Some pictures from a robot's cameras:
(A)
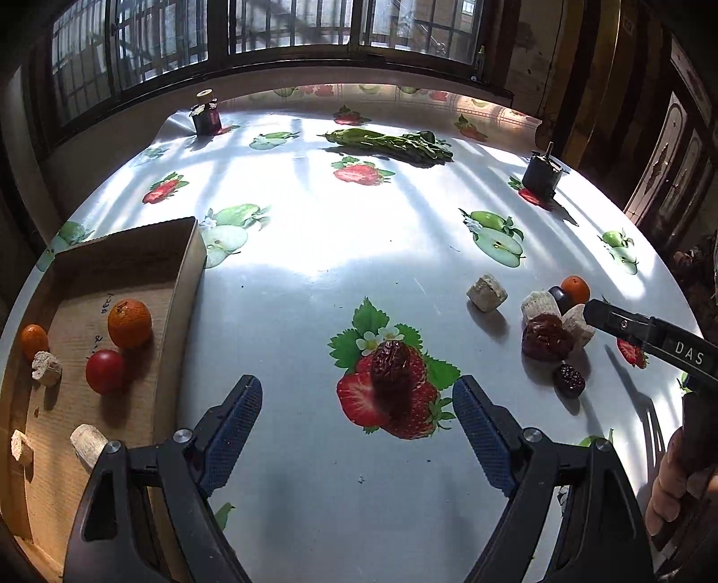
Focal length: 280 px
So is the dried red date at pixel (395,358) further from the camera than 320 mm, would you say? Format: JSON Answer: {"value": false}
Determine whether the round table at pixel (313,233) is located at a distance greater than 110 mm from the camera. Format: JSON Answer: {"value": true}
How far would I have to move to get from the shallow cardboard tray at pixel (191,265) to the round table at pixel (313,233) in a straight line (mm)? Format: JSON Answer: {"value_mm": 104}
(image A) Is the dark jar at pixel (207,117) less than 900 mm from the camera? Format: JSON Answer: {"value": true}
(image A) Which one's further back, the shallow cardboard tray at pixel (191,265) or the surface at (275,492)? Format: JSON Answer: {"value": "shallow cardboard tray at pixel (191,265)"}
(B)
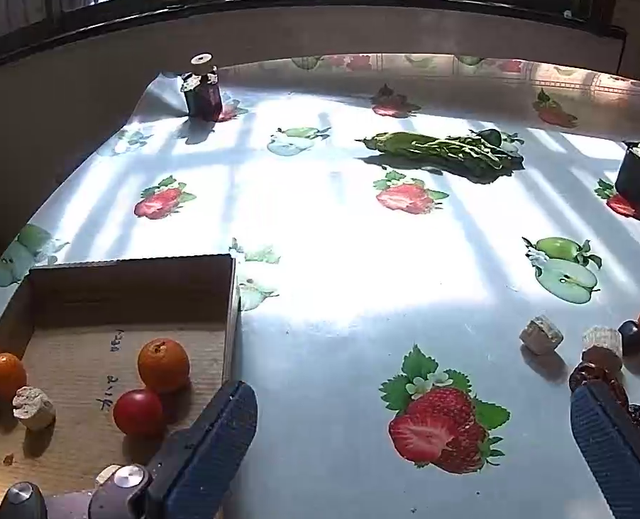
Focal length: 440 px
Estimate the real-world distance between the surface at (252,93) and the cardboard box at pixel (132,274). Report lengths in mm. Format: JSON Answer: {"value_mm": 457}
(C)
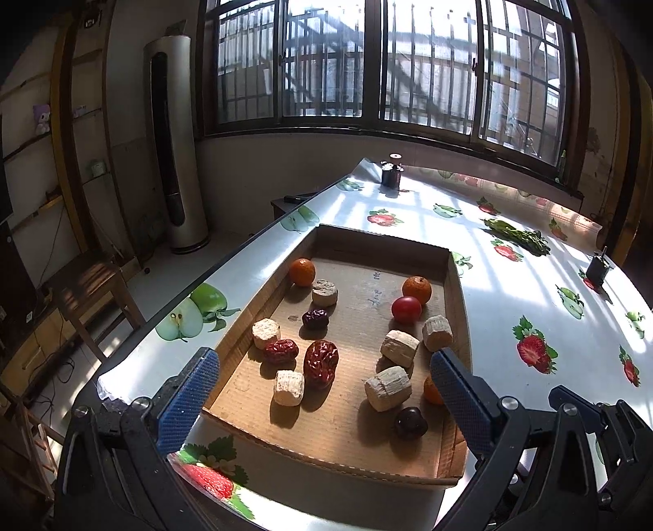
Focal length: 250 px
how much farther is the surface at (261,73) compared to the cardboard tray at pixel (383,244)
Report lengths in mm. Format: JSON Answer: {"value_mm": 932}
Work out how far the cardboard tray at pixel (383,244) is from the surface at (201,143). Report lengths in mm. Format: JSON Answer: {"value_mm": 1894}
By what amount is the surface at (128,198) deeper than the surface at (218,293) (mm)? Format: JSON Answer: {"value_mm": 1039}
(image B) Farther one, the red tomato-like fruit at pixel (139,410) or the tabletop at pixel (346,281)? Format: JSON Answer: {"value": "tabletop"}
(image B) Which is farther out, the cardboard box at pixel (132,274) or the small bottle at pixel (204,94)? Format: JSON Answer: {"value": "small bottle"}
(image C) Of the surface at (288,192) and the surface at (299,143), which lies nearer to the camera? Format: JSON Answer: {"value": "surface at (299,143)"}
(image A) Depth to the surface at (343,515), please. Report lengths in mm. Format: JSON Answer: {"value_mm": 105}
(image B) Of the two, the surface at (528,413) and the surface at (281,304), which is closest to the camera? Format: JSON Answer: {"value": "surface at (528,413)"}
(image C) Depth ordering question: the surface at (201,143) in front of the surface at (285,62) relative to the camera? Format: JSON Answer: {"value": false}
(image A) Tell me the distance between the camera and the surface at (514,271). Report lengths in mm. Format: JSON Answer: {"value_mm": 220}
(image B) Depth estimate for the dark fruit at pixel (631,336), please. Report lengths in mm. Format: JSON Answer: {"value_mm": 249}
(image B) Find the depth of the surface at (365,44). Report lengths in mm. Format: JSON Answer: {"value_mm": 1175}
